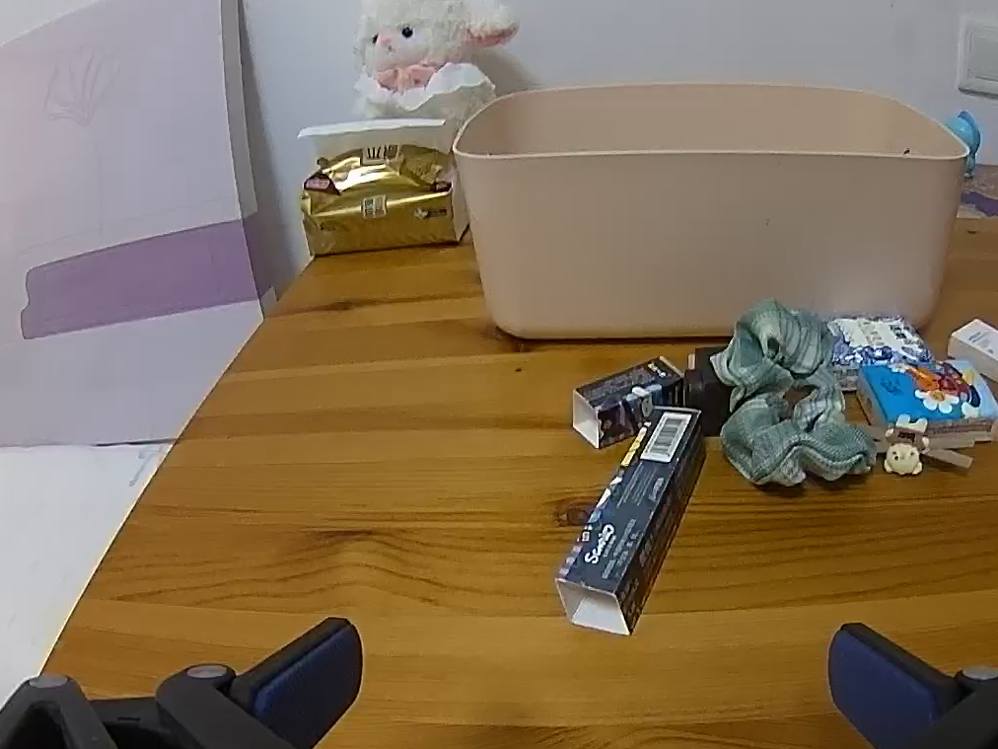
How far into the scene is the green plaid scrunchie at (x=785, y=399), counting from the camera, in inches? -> 13.2
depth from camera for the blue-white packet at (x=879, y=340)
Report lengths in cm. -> 37.7
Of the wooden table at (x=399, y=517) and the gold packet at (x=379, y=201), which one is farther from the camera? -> gold packet
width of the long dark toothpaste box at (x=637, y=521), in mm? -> 35
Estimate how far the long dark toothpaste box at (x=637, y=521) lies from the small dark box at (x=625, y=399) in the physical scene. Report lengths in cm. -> 8.4
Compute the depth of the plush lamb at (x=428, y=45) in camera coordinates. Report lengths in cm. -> 58.8
